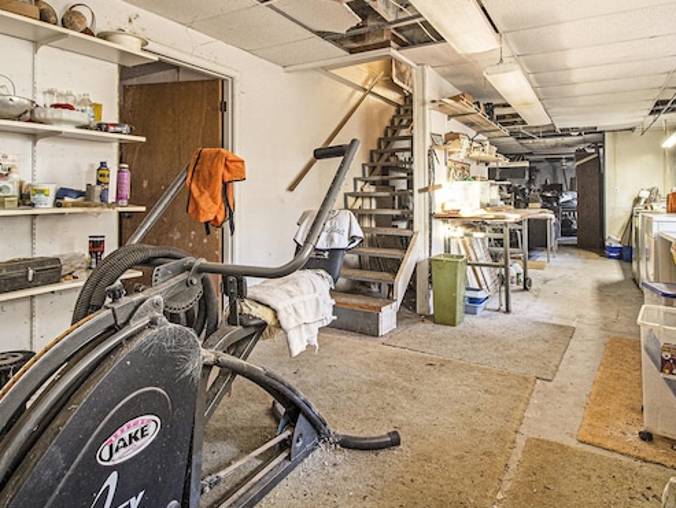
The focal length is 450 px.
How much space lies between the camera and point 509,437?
2.21 metres

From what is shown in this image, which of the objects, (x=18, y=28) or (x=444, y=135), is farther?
(x=444, y=135)

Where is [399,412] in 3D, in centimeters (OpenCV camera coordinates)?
(34, 87, 247)

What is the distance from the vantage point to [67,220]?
2.77m

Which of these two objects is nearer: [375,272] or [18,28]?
[18,28]

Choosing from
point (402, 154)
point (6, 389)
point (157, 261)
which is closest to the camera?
point (6, 389)

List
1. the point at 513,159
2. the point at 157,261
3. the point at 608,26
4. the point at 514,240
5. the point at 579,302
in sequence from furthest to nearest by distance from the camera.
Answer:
1. the point at 513,159
2. the point at 514,240
3. the point at 579,302
4. the point at 608,26
5. the point at 157,261

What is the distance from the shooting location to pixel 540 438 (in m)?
2.20

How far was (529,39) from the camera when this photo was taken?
373 cm

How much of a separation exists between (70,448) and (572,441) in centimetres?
213

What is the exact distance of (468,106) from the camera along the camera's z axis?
4.96m

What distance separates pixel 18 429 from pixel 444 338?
3.22 m

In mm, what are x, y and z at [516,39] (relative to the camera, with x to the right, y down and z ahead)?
(1516, -1824, 3737)

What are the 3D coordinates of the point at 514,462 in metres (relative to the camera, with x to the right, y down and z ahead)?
(0.80, 0.93, 2.02)

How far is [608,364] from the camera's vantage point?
313cm

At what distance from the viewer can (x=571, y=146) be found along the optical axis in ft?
36.1

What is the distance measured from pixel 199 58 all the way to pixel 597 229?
30.5 feet

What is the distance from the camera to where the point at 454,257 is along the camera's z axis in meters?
4.29

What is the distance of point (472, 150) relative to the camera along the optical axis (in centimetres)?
573

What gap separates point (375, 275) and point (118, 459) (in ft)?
11.1

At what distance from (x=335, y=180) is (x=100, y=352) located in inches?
39.4

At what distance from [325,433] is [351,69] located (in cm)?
456
